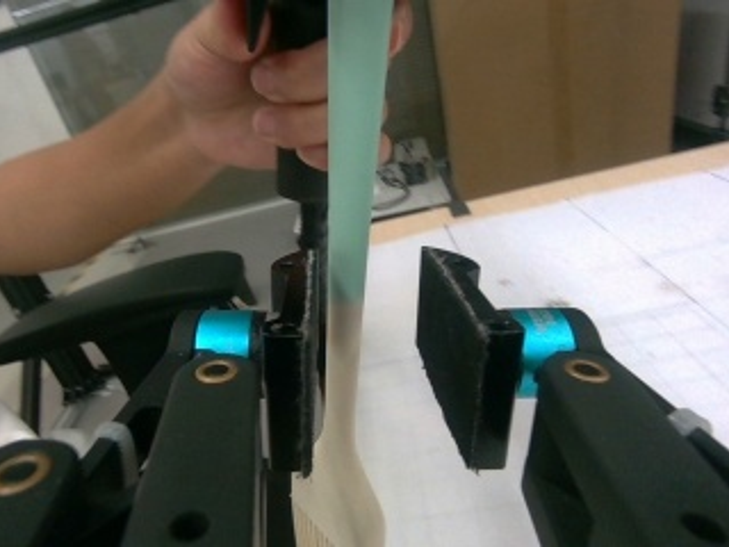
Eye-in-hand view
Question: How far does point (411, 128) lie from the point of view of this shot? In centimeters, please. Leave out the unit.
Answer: 239.8

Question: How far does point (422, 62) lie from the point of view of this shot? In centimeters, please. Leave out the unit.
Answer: 225.0

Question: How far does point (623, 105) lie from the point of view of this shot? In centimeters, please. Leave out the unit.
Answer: 173.9

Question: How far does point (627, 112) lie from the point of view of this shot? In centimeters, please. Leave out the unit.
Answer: 175.1

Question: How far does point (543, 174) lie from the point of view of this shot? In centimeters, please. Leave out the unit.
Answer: 184.2

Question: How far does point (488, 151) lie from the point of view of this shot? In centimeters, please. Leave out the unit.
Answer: 181.7

